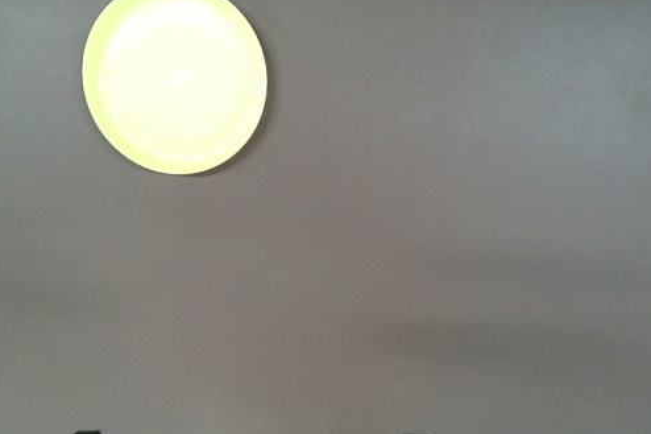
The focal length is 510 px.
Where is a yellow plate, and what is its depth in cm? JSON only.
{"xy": [175, 75], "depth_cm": 52.0}
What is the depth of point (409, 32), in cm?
50.6
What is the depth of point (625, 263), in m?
0.558
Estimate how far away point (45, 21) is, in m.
0.512
